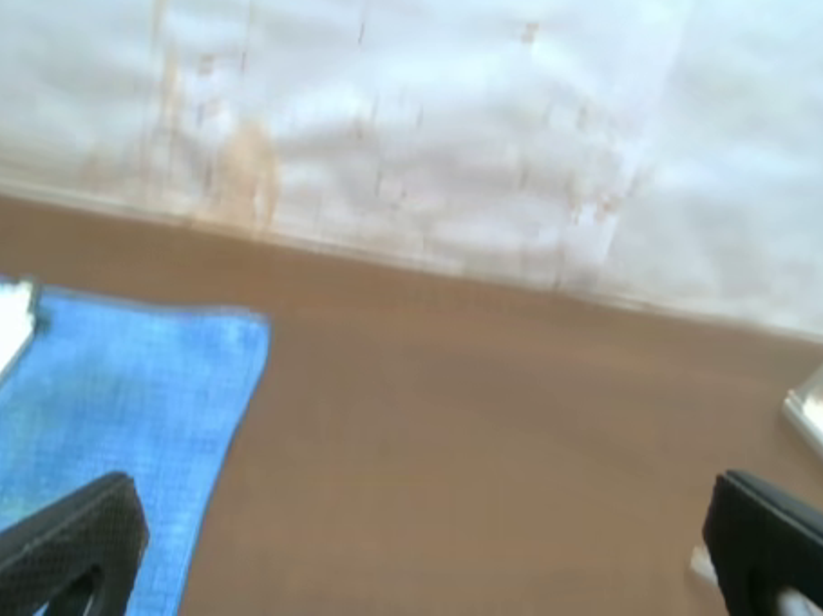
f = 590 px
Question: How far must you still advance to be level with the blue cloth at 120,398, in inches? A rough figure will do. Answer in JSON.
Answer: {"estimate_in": 8}

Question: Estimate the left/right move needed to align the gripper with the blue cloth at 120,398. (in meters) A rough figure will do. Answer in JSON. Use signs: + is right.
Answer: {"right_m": -0.19}

